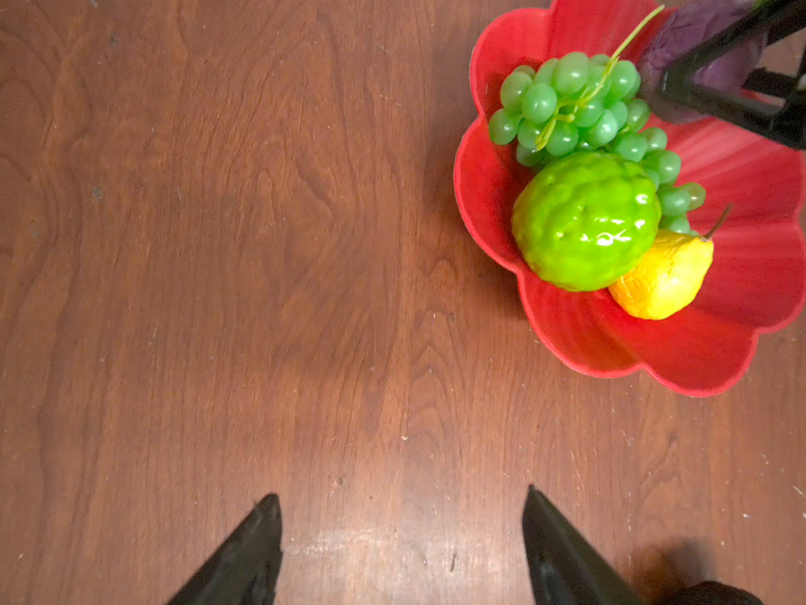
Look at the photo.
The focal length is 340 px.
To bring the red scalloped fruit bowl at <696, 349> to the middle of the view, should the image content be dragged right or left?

Left

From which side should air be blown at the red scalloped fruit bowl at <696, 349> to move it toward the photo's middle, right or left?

Right

